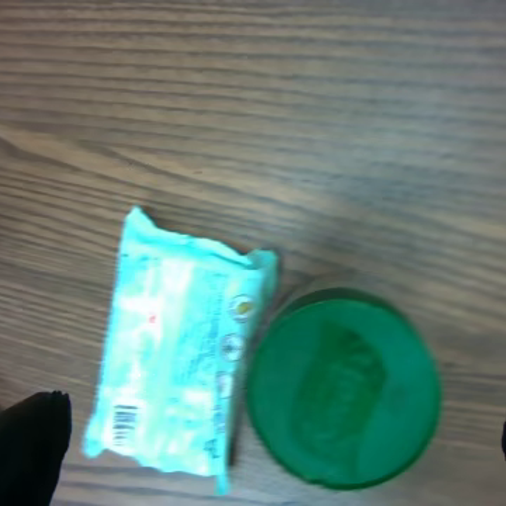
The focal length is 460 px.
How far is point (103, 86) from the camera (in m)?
0.24
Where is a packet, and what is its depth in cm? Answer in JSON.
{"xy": [194, 288], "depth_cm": 21.4}
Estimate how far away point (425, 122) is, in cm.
22.7
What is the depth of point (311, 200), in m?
0.23
